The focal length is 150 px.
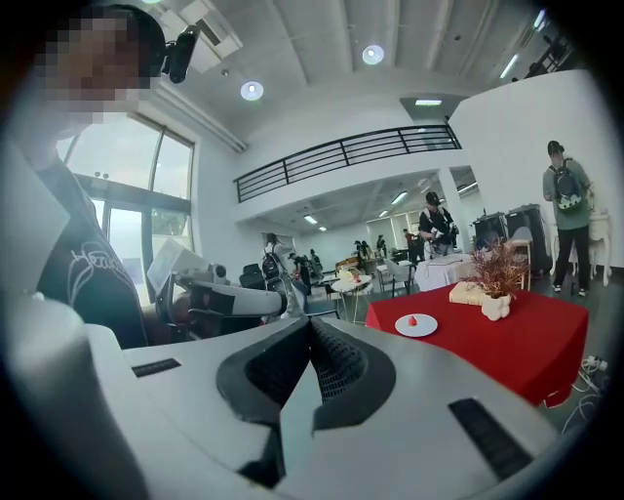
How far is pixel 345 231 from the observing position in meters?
6.044

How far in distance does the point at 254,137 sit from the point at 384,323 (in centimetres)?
510.8

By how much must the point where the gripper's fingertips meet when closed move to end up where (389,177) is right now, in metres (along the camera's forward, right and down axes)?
(2.675, 1.671, -1.574)

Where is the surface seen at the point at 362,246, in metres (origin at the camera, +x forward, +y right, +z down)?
(5.722, 2.008, -0.060)

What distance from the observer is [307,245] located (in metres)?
6.433

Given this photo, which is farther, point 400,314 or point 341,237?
point 341,237

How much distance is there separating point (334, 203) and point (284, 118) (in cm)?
292.6

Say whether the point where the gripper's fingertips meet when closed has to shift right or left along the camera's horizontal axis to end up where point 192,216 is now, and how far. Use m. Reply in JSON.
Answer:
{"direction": "left", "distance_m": 2.575}

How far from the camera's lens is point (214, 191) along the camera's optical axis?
3074 mm

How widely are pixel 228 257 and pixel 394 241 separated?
19.949 ft

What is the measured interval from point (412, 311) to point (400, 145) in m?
3.897

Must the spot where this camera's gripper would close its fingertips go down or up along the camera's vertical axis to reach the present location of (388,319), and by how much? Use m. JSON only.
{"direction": "down", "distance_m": 0.252}

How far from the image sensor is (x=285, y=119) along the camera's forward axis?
333.8cm

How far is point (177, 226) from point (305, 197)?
288.5cm

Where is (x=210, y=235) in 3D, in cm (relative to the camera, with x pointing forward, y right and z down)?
(286.9, -224.2, -26.9)

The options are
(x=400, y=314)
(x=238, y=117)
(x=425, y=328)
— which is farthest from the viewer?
(x=238, y=117)

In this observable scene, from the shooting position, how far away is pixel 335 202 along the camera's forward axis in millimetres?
4330

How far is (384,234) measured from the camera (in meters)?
5.866

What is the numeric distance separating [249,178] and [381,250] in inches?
214.03

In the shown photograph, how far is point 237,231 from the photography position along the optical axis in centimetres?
374.4

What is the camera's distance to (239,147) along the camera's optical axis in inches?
143.57

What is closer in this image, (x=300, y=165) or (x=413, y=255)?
(x=300, y=165)

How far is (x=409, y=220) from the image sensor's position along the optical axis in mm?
5689

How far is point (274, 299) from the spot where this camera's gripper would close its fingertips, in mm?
43

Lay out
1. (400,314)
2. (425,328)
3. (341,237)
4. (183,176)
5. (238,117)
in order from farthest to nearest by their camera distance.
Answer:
(341,237) > (238,117) > (183,176) > (400,314) > (425,328)

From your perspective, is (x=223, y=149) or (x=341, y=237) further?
(x=341, y=237)

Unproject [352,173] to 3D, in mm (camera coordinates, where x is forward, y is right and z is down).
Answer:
(2959, 882, -1630)
